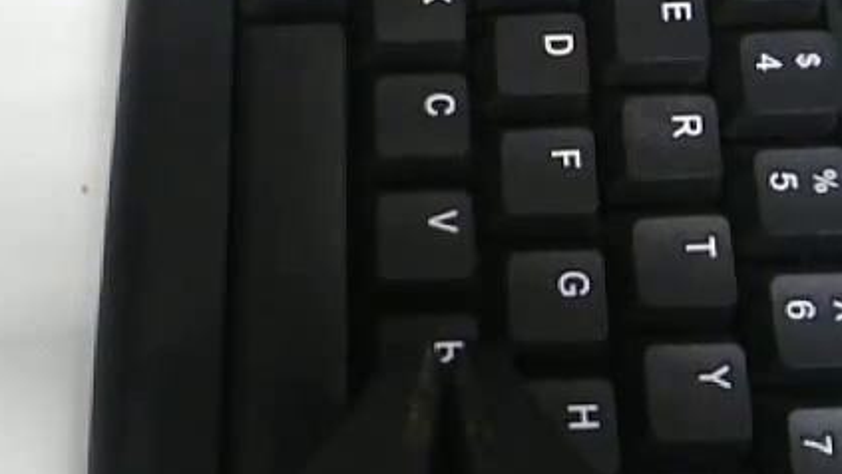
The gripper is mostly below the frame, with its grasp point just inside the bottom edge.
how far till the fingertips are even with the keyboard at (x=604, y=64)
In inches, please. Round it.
2

